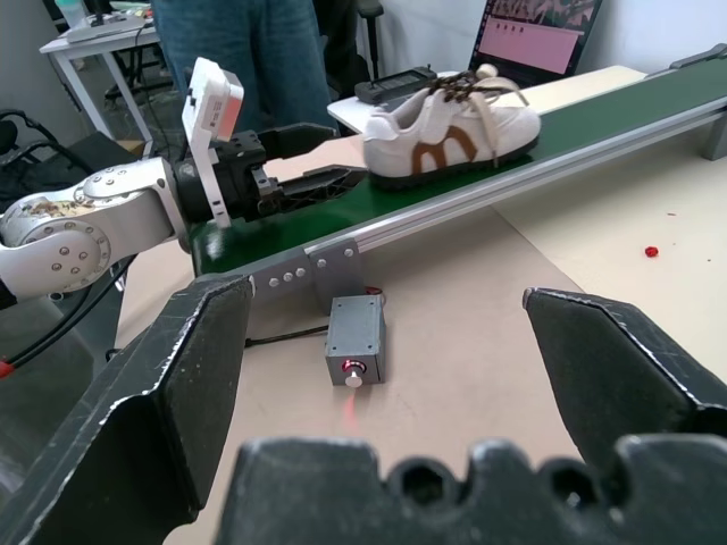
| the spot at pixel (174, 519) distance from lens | 0.068 metres |
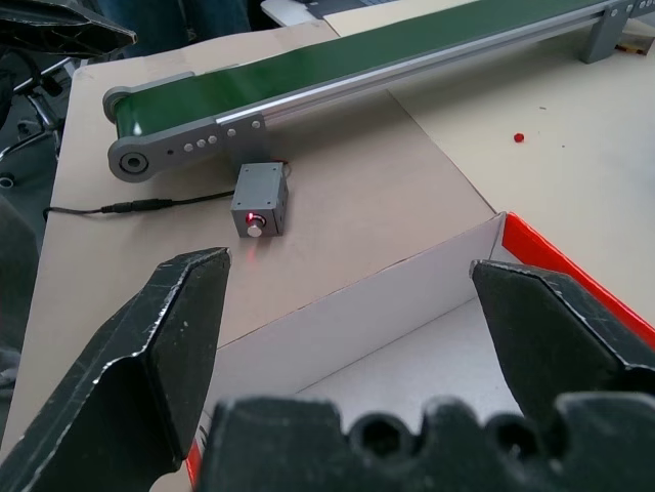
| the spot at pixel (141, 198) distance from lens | 0.389 metres |
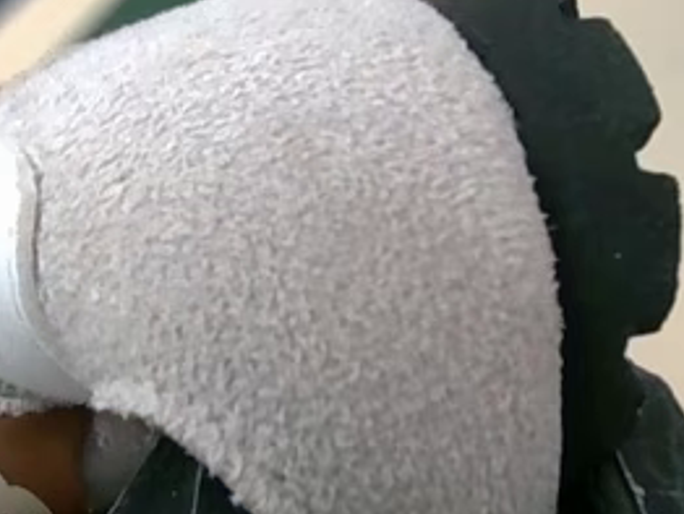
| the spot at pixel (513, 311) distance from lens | 0.064 metres |
